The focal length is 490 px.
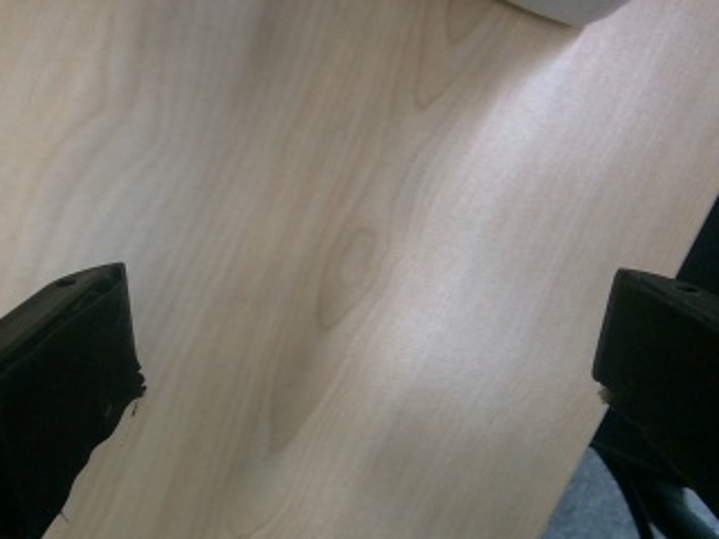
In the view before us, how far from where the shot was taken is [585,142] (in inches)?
8.01

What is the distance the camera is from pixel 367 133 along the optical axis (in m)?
0.197

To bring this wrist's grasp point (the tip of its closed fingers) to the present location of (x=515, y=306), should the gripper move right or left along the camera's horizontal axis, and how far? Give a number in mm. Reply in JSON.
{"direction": "right", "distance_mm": 63}

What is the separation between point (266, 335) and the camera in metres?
0.199

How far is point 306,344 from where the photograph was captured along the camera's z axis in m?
0.200

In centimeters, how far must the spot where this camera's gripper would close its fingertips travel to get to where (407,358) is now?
9.7

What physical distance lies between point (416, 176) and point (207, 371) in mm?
117

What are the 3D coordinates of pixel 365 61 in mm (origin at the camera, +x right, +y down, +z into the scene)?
(2, -83, 195)

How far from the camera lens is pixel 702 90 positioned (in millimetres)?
206

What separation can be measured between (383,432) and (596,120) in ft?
0.505

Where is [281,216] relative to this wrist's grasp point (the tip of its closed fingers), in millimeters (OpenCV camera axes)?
(-32, -29, 82)

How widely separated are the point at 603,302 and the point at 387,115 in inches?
4.60

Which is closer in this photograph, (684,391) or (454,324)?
(684,391)

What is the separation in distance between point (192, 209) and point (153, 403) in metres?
0.082

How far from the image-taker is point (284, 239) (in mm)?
197

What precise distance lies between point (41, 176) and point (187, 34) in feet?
0.270

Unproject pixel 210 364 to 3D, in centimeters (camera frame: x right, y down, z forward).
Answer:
(-6.2, 4.0, 19.8)

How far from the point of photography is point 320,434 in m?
0.203

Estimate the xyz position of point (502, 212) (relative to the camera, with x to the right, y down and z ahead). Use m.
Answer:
(0.057, -0.023, 0.203)

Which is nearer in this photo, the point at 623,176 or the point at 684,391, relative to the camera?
the point at 684,391

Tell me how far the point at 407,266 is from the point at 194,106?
107 mm

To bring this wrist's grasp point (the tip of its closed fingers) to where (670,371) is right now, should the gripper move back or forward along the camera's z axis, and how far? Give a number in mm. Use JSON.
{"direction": "back", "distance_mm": 34}

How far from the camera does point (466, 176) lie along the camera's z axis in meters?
0.201

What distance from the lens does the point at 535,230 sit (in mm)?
204
